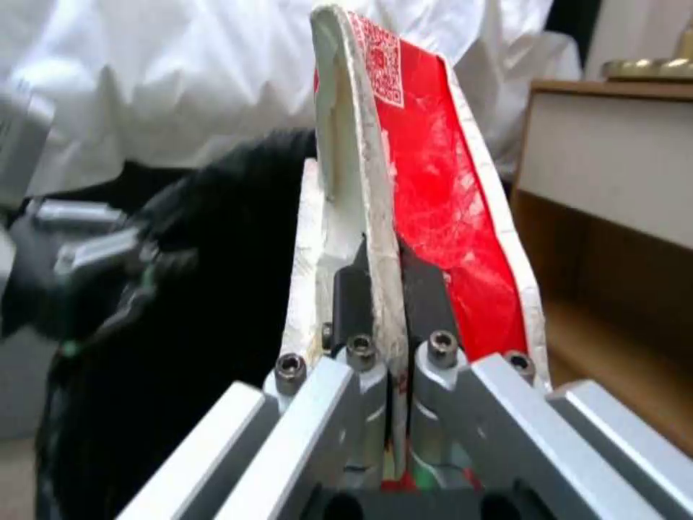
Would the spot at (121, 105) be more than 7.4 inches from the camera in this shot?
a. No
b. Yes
b
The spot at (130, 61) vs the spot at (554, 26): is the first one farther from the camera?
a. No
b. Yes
a
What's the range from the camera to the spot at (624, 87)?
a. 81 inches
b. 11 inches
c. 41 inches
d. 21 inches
d
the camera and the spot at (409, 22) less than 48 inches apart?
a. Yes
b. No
a
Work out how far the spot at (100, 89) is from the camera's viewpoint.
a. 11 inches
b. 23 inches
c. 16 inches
c
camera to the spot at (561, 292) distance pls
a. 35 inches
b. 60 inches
a
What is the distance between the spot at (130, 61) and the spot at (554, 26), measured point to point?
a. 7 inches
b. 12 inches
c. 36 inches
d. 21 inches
c
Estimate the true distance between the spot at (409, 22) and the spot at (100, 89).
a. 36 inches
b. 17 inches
b
